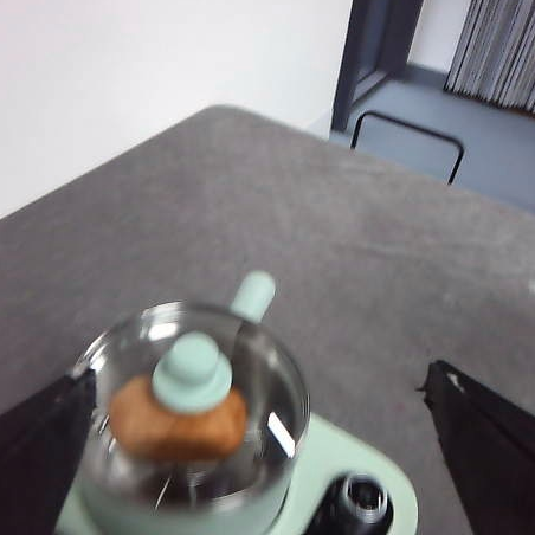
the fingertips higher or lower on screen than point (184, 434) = higher
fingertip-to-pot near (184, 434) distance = 0.236 meters
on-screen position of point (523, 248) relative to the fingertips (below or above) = above
